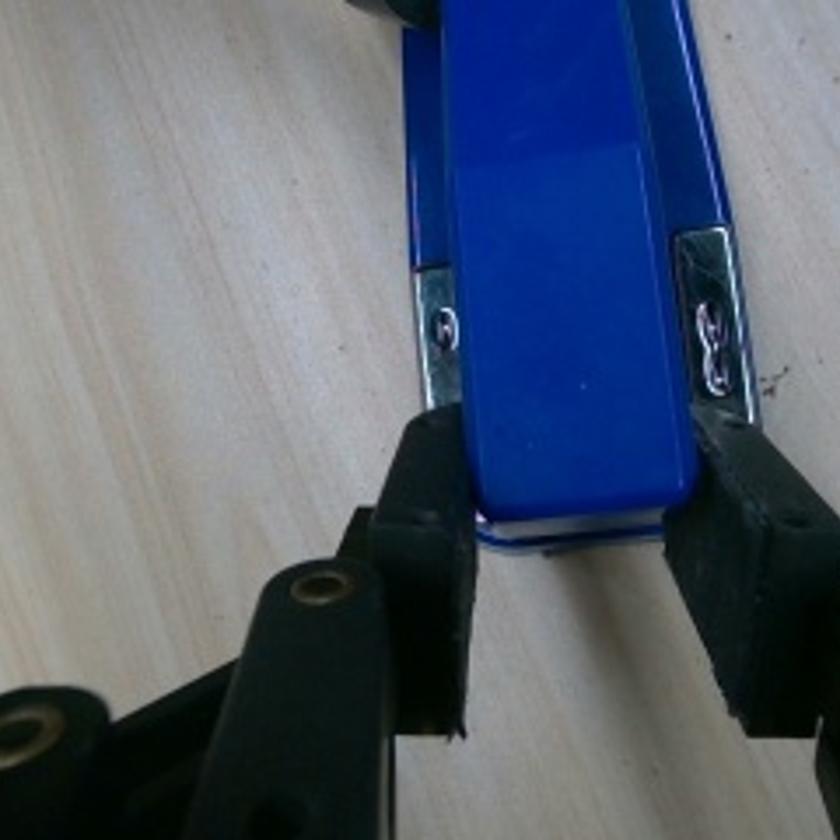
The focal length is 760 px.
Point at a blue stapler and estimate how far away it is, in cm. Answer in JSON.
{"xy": [568, 222], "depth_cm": 8.5}
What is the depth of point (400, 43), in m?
0.149
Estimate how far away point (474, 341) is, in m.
0.084
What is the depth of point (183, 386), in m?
0.150
